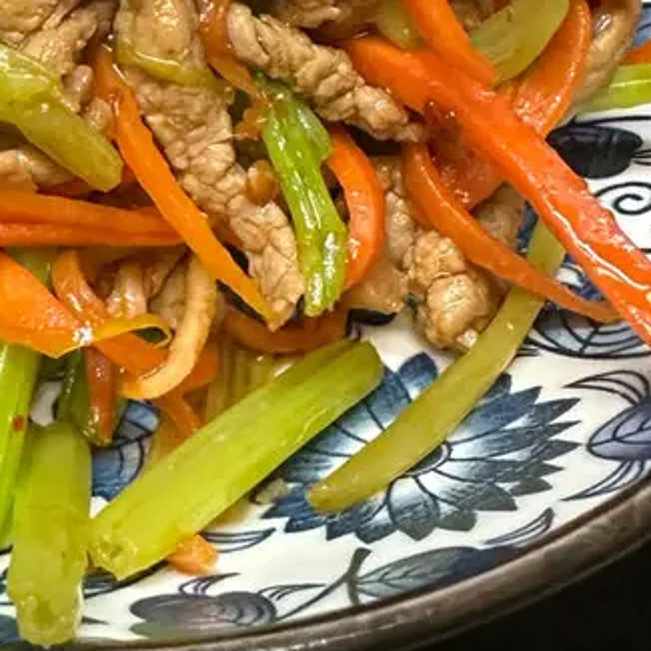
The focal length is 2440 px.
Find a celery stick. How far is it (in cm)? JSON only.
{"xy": [229, 457], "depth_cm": 27.2}
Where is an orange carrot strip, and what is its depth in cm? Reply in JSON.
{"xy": [597, 245], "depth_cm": 27.3}
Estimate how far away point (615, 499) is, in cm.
24.6
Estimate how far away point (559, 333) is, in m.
0.28
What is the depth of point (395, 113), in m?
0.29
